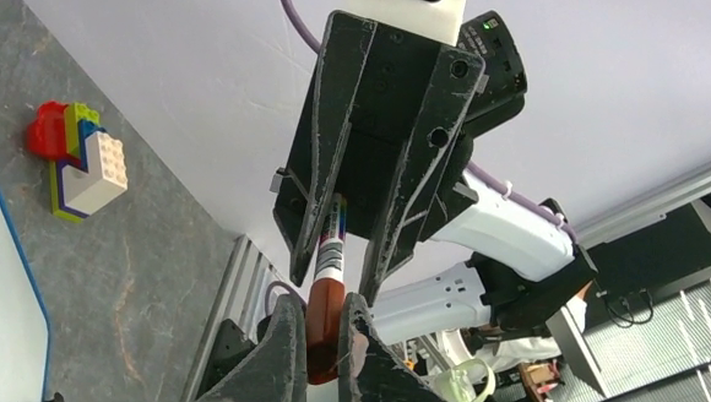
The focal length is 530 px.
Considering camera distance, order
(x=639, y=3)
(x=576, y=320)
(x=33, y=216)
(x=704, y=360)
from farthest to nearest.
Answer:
(x=704, y=360), (x=576, y=320), (x=639, y=3), (x=33, y=216)

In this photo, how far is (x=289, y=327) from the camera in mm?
111

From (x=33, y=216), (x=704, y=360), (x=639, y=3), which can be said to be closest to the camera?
(x=33, y=216)

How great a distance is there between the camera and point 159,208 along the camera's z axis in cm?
71.2

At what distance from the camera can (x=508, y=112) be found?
359 millimetres

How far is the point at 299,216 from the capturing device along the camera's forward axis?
0.830 feet

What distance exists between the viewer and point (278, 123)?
2.624 feet

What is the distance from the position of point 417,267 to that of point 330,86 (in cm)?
69.1

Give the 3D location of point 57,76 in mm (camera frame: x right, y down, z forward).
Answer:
(-376, -156, 658)

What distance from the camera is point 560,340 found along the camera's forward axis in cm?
107.4

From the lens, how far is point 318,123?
0.227 meters

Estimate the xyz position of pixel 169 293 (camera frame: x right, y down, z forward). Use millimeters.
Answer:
(-230, 115, 638)

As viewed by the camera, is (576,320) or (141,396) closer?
(141,396)

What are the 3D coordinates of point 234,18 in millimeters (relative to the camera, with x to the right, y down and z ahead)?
(-165, -246, 728)

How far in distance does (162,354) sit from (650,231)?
0.950 metres

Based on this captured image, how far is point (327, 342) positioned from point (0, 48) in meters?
0.663

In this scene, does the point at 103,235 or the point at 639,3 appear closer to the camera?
the point at 103,235

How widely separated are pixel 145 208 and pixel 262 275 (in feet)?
0.828

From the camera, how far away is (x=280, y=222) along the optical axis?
251 mm

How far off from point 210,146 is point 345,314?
2.409 ft

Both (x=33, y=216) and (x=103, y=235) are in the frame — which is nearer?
(x=33, y=216)

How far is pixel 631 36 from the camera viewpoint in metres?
0.756

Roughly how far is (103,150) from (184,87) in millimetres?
257
